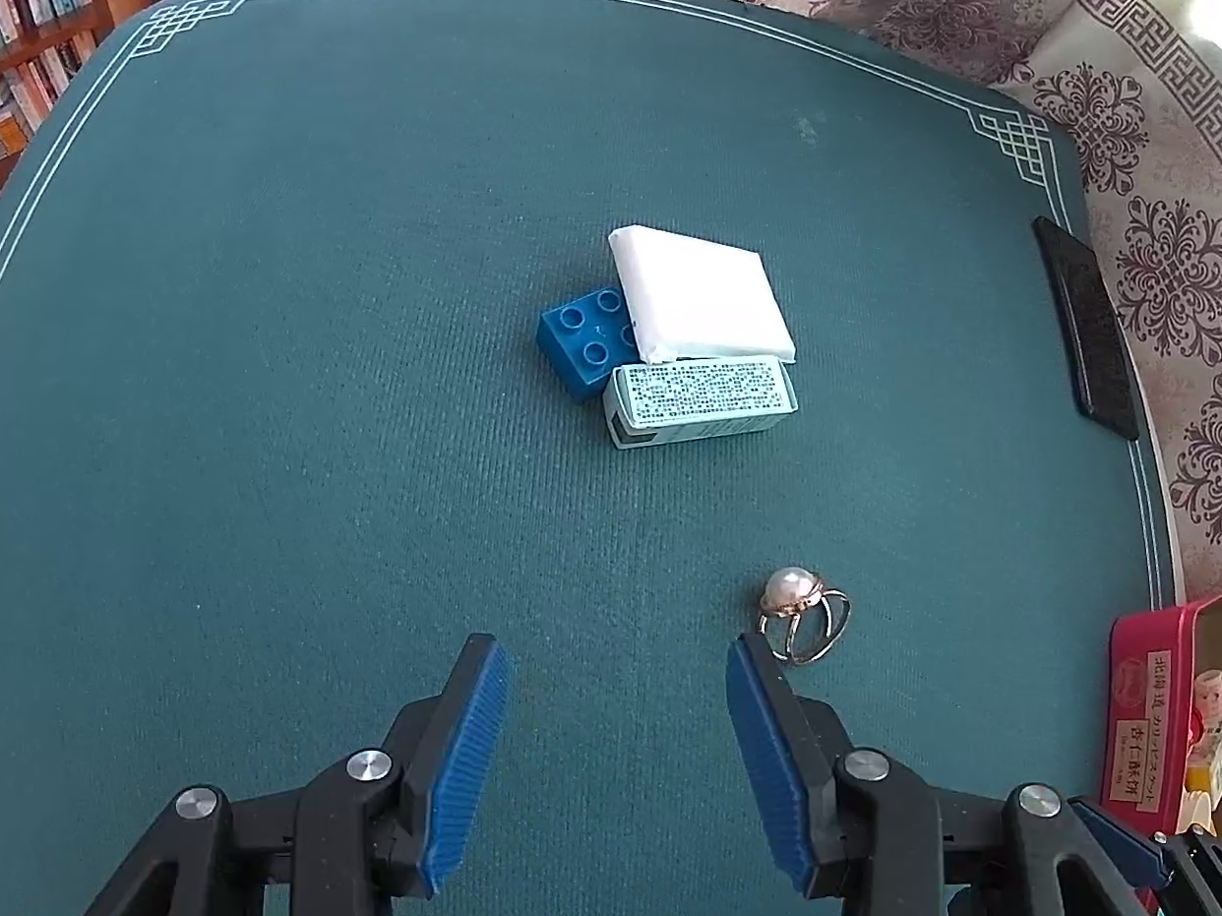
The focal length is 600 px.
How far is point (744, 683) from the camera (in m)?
0.104
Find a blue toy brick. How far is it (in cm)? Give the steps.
Location: (584, 336)
Endpoints: (550, 361), (631, 328)
Size in pixels = sqrt((631 - 550)^2 + (361 - 328)^2) = 87 px
Real size ≈ 3.1 cm
Distance from the camera = focal length * real size / size in pixels = 600 * 3.1 / 87 = 21.4 cm
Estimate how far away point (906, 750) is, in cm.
21.3
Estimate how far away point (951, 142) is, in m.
0.336
